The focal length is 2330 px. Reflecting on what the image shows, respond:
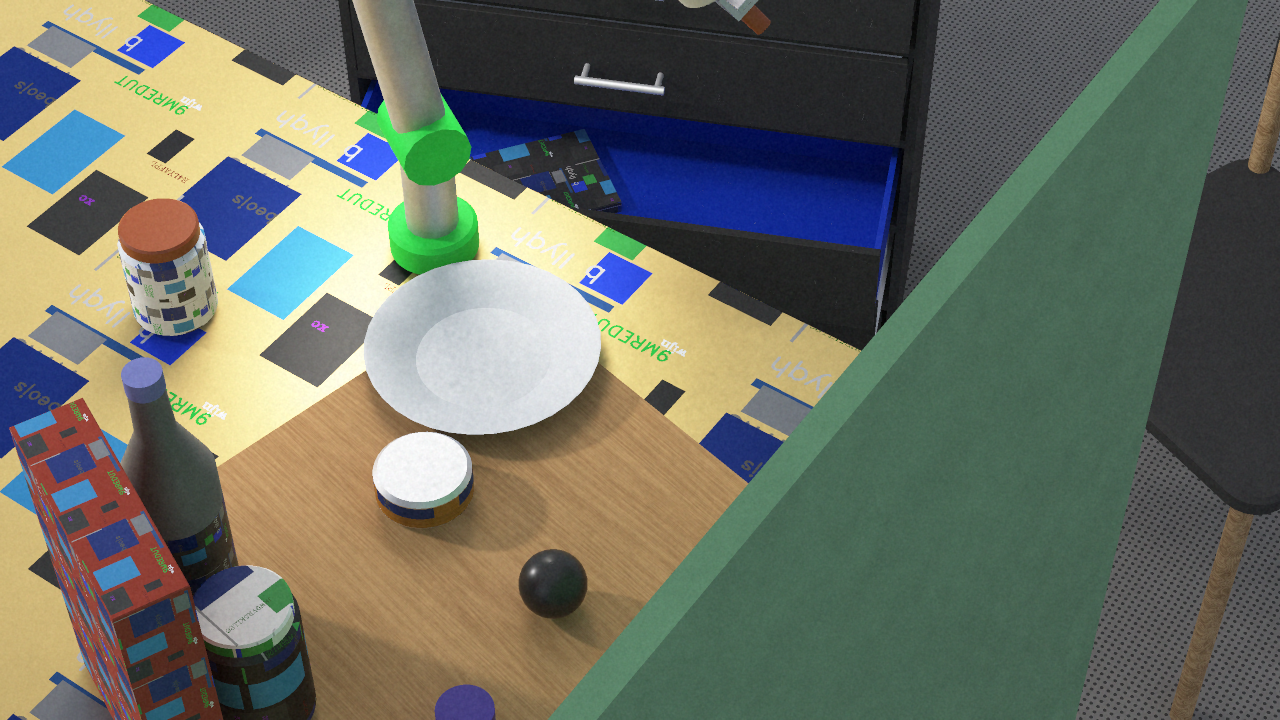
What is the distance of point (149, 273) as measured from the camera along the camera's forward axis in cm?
206.3

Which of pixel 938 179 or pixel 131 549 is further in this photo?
pixel 938 179

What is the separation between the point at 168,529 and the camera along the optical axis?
1772 millimetres

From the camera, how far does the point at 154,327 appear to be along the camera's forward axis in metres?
2.118

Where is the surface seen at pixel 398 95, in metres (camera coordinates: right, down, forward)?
(-0.210, -0.230, 2.027)

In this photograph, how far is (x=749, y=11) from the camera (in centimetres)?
216.2

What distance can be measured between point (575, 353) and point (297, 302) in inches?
10.68

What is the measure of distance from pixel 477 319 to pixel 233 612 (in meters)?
0.474

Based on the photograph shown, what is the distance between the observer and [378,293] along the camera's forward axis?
7.104ft

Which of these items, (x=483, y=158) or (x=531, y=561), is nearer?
(x=531, y=561)

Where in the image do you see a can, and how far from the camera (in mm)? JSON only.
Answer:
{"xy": [423, 480], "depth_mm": 1969}

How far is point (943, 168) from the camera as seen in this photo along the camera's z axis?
11.938 feet

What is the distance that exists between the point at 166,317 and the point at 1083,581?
0.851 meters

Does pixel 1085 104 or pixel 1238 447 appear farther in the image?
pixel 1238 447

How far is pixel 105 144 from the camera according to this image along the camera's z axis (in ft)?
7.560

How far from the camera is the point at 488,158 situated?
3.164 meters

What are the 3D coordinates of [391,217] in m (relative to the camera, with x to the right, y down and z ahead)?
(-0.233, -0.134, 2.184)

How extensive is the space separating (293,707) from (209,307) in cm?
46.8

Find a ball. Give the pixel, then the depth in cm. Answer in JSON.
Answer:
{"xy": [553, 583], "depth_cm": 187.6}
